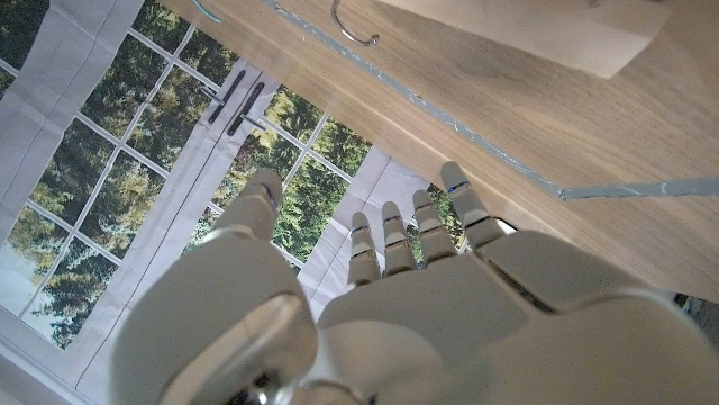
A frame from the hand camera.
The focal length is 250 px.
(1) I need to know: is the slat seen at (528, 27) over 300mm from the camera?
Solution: No.
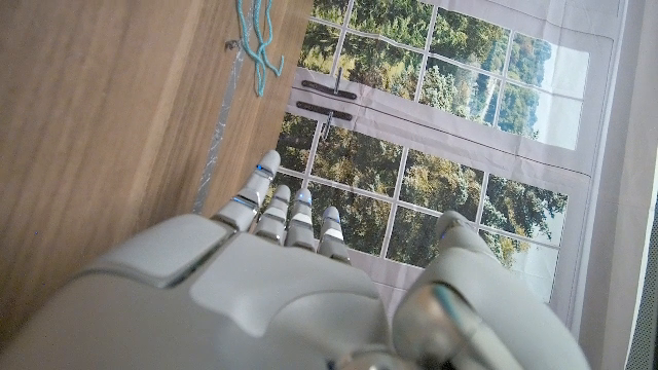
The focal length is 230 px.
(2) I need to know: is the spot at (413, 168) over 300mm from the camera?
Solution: Yes.
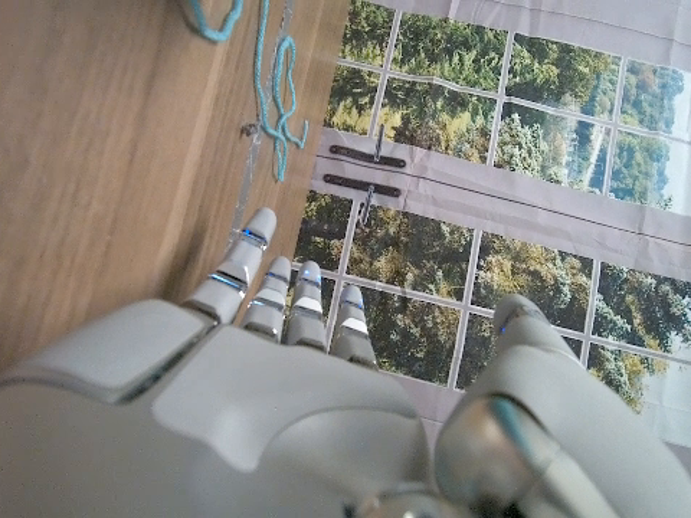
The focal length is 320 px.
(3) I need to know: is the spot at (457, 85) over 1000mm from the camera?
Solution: No.
